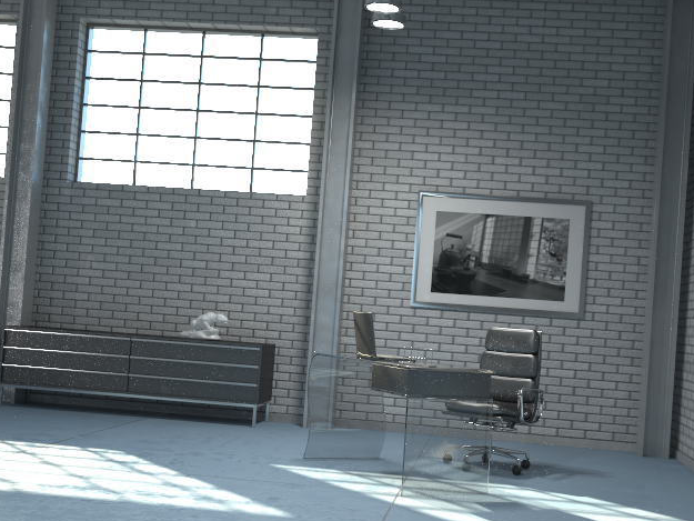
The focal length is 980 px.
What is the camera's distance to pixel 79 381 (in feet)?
27.6

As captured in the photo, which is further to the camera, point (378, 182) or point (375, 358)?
point (378, 182)

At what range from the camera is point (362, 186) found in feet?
28.5

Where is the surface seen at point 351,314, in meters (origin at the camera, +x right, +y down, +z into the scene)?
(0.04, 0.48, 8.63)

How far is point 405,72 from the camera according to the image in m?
8.70

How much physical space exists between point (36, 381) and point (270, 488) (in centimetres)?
377

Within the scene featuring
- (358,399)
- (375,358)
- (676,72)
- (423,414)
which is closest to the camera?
(423,414)

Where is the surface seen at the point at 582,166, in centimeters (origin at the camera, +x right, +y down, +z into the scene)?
(203, -81, 842)

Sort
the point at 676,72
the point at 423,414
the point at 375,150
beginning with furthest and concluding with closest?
the point at 375,150 → the point at 676,72 → the point at 423,414

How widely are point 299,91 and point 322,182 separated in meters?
1.08

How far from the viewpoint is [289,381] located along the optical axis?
867 centimetres

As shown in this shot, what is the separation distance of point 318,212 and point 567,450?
9.72ft

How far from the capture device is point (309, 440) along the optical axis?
6542mm

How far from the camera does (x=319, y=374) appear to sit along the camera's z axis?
6.66 meters

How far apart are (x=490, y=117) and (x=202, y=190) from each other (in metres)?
2.63

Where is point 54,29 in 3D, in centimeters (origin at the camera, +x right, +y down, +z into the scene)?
(-262, -207, 909)

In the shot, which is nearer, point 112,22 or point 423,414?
point 423,414

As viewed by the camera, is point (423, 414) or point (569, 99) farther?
point (569, 99)

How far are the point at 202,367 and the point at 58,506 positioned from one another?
3.67 m

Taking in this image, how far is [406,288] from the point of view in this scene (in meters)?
8.57

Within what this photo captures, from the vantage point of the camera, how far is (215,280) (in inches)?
347

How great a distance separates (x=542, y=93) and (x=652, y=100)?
94 centimetres

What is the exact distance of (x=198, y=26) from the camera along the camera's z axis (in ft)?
29.9
